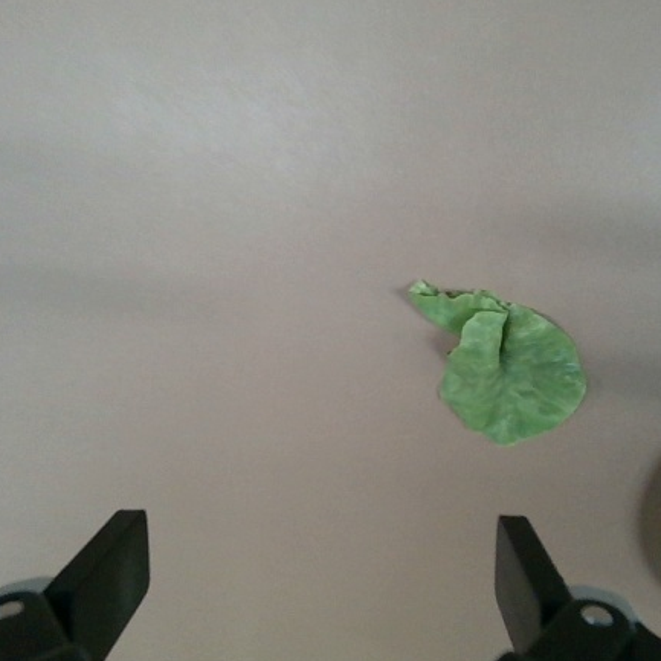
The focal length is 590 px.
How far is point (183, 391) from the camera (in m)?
0.487
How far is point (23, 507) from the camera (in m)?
0.535
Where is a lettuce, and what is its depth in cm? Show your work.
Location: (507, 368)
Opposite edges: (482, 290), (529, 437)
Span in the image = sqrt((529 - 482)^2 + (437 - 290)^2) = 154 px
Physical span ≈ 12.2 cm
Depth = focal length * physical span / span in the image = 590 * 12.2 / 154 = 46.7 cm
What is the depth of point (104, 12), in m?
0.421
